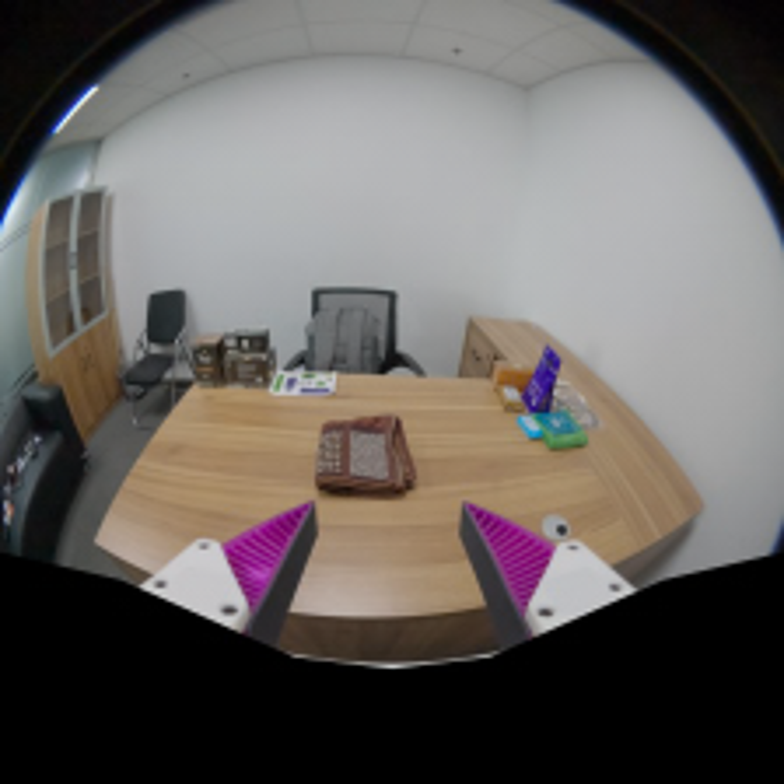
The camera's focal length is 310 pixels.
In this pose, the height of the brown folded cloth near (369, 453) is 56mm.
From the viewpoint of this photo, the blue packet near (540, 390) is 826mm away.
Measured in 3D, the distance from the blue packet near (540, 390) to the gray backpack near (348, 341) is 825mm.
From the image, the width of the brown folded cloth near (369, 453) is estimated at 193mm.
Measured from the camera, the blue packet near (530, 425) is 767mm away.
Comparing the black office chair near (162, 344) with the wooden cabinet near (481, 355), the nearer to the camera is the wooden cabinet.
